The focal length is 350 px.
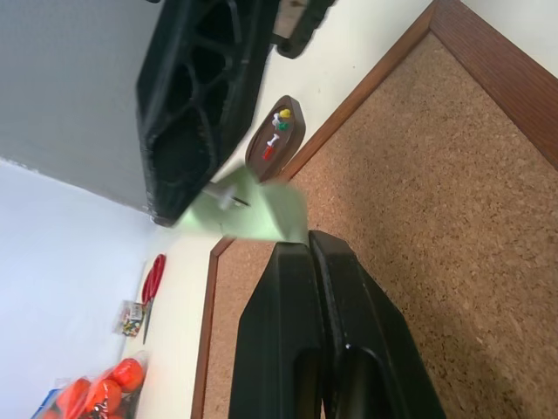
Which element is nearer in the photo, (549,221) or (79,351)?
(549,221)

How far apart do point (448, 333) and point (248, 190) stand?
3.36 inches

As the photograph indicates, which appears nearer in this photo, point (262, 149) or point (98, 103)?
point (262, 149)

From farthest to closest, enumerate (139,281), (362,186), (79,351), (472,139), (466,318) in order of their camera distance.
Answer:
1. (139,281)
2. (79,351)
3. (362,186)
4. (472,139)
5. (466,318)

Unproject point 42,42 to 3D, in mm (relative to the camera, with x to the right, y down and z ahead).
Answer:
(-391, -280, 557)

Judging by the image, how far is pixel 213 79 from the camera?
7.2cm

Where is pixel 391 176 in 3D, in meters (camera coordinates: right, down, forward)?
(0.057, -0.017, 0.172)

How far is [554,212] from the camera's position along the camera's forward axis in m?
0.104

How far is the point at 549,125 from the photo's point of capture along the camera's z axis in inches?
4.61

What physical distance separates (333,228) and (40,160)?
0.770m

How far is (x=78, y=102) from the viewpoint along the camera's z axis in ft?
2.120

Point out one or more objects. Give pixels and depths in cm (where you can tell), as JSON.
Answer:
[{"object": "pushpin", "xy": [228, 195]}, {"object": "green note", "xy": [254, 209], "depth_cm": 10.4}]

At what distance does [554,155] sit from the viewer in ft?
0.363

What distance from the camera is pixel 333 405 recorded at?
0.060 meters

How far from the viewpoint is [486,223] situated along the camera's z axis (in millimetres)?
122

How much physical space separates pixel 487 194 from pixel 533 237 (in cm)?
2.4

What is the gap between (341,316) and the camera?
0.204ft

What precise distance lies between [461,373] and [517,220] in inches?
2.11
